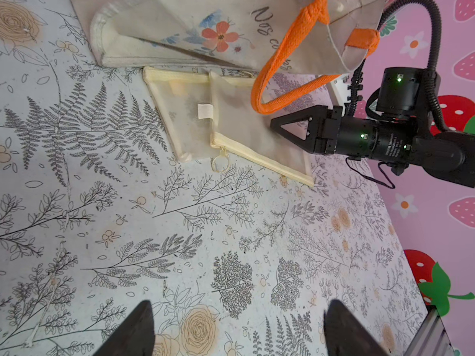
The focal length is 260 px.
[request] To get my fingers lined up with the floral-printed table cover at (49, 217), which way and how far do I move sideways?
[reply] left by 15.1 cm
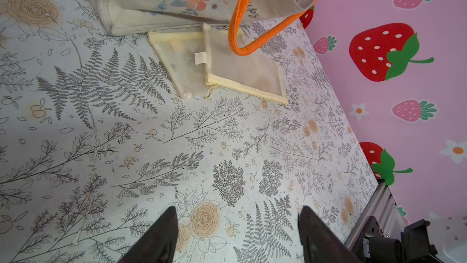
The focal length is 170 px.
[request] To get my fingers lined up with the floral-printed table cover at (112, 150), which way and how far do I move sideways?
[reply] left by 14.9 cm
